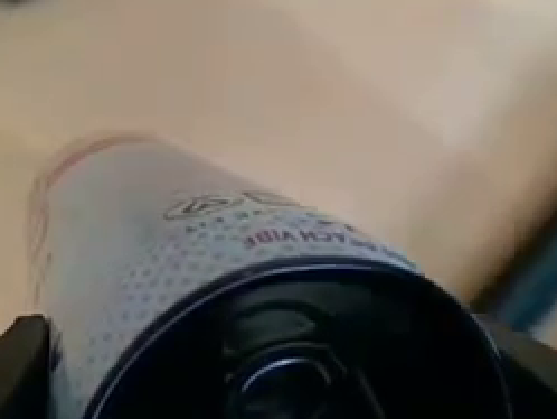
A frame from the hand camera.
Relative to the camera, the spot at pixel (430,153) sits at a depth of 0.287 m.
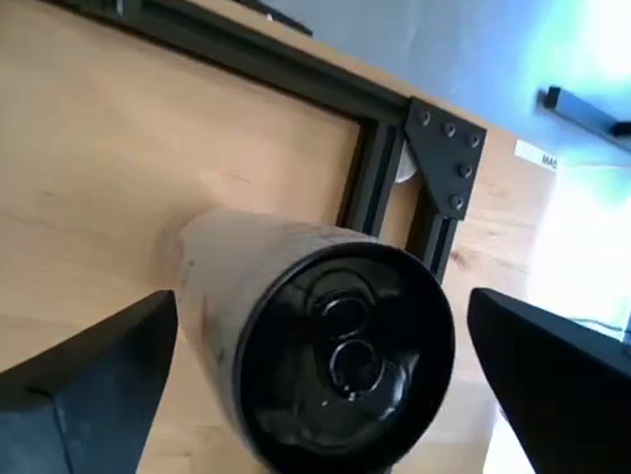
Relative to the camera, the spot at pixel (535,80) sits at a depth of 1.524 m.
